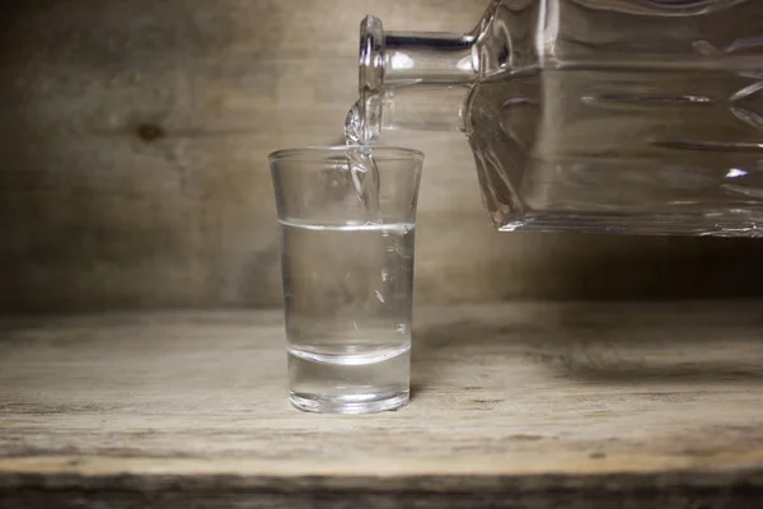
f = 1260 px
How far do you reckon the clear glass located at (x=349, y=274) is from the bottle neck located at (x=415, y=78)?
1: 0.9 inches 2: 0.5 inches 3: 1.5 inches 4: 2.6 inches
-> 4: 2.6 inches
The glass rim located at (x=342, y=149) and the glass base located at (x=349, y=402): distance?
1: 2.8 inches 2: 1.5 inches
-> 1: 2.8 inches
What's the z-distance of the glass rim from the camera?
1: 7.8 inches 2: 25.3 inches 3: 14.0 inches 4: 45.6 inches
-> 3: 14.0 inches
How far from the camera would you say the bottle neck located at (x=415, y=78) is?
1: 1.8 inches 2: 15.1 inches 3: 3.6 inches 4: 7.4 inches
-> 2: 15.1 inches
